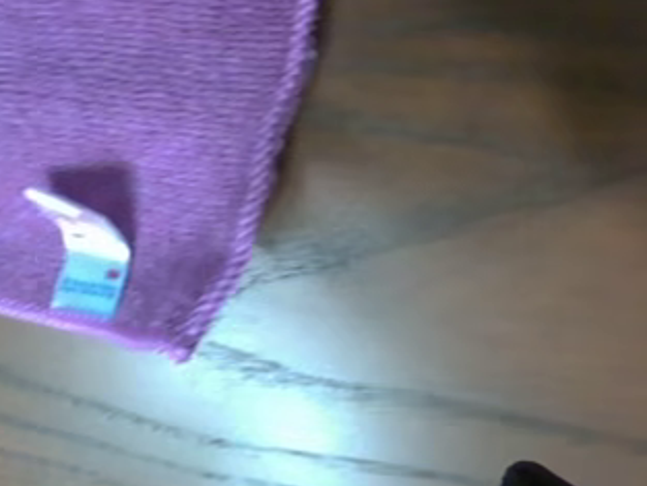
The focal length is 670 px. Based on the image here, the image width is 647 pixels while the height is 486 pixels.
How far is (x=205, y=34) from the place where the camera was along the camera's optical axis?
0.153 metres

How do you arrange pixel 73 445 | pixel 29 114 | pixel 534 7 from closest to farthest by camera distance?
1. pixel 534 7
2. pixel 29 114
3. pixel 73 445

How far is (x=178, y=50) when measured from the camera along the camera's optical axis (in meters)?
0.155

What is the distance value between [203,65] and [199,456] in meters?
0.105

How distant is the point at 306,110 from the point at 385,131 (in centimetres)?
1.8

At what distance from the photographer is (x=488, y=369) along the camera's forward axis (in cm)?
16.5

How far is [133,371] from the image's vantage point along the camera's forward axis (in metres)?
0.179

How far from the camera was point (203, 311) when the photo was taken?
170mm

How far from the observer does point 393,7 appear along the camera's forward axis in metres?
0.147

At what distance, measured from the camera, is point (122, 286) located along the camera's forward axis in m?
0.171

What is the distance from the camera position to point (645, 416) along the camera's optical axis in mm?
162

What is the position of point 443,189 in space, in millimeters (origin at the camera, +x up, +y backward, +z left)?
(12, -155, -26)

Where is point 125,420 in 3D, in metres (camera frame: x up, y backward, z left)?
(-0.051, -0.184, 0.057)

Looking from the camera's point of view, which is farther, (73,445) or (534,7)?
(73,445)

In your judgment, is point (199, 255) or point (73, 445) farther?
point (73, 445)

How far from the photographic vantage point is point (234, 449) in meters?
0.181

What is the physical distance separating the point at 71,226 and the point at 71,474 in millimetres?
79

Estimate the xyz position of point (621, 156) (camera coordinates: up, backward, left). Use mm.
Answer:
(18, -148, -60)

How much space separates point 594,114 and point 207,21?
0.279ft

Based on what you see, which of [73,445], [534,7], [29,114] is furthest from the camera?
[73,445]

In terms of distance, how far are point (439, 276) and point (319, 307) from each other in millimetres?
29

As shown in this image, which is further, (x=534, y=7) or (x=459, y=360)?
(x=459, y=360)

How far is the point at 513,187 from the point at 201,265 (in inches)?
2.95
